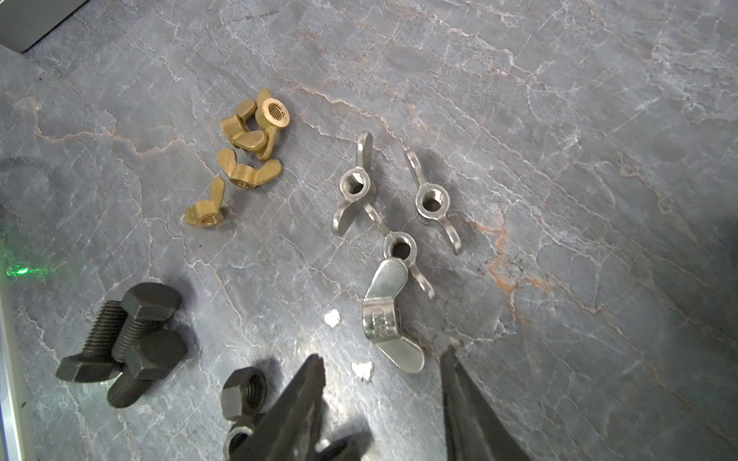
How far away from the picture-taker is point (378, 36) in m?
0.179

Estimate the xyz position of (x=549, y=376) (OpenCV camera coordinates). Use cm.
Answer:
(8.2, 6.7, 12.2)

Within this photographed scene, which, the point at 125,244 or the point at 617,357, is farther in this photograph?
the point at 125,244

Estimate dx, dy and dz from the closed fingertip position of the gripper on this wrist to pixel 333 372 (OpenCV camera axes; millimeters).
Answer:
(-23, 24, 45)

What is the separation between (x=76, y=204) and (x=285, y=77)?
0.186 m

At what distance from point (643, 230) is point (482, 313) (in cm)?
8.6

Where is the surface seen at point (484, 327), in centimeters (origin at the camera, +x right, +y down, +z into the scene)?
(5.5, 4.8, 13.1)

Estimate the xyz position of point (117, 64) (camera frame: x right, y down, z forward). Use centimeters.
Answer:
(-22.2, -12.8, 22.4)

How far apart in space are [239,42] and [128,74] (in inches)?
4.13

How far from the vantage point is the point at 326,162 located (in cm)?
16.7

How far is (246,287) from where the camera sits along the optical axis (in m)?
0.160

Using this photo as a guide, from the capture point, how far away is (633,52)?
0.476 feet

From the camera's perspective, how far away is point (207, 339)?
157 millimetres

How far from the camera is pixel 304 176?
0.552 feet

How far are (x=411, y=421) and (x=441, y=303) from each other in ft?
0.182

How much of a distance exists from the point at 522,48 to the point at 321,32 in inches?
5.36

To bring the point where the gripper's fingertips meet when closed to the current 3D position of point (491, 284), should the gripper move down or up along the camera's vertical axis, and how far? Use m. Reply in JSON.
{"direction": "up", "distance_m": 0.022}

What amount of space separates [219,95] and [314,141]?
90 mm

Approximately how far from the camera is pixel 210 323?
0.159m

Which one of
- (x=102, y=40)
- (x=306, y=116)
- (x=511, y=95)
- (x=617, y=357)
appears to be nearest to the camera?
(x=617, y=357)

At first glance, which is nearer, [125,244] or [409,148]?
[409,148]

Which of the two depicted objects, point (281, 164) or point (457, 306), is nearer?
point (457, 306)

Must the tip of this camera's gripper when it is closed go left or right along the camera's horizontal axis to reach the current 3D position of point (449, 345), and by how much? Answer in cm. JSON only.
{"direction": "right", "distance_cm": 3.8}

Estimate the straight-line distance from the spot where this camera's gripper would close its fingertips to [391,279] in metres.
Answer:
0.042

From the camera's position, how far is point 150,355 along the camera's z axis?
0.458 feet

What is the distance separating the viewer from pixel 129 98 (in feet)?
0.699

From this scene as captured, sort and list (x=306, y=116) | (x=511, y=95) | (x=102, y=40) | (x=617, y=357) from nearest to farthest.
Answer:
(x=617, y=357), (x=511, y=95), (x=306, y=116), (x=102, y=40)
